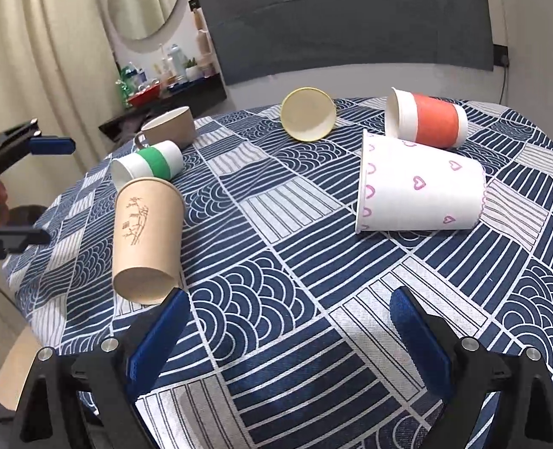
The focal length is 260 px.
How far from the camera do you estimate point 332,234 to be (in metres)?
0.200

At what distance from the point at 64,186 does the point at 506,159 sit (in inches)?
61.45

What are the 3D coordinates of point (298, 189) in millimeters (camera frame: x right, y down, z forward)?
(22, -34, 258)

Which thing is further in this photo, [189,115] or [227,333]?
[189,115]

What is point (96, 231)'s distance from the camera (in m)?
0.304

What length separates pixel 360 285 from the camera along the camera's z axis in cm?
15.8

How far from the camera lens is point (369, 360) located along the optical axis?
0.392 feet

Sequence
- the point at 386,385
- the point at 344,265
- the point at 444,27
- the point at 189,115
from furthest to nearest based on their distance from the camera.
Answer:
1. the point at 444,27
2. the point at 189,115
3. the point at 344,265
4. the point at 386,385

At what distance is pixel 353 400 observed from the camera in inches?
4.14

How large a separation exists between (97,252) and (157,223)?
166 millimetres

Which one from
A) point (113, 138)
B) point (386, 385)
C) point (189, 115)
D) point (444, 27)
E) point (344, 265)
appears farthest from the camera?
point (113, 138)

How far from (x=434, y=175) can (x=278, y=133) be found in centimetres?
29.0

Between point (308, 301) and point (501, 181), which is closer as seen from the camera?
point (308, 301)

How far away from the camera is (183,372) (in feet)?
0.447

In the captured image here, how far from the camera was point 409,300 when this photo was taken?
95mm

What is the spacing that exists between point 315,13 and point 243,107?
0.554 metres

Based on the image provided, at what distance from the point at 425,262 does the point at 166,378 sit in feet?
0.613

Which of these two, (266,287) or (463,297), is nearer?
(463,297)

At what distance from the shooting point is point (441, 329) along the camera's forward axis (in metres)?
0.074

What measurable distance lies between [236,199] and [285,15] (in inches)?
36.40

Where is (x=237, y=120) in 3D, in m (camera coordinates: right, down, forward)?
(-0.082, -0.214, 0.507)

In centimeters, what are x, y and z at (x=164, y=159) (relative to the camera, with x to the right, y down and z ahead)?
(-15.0, -8.6, 32.0)

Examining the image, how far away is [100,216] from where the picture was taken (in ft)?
1.111
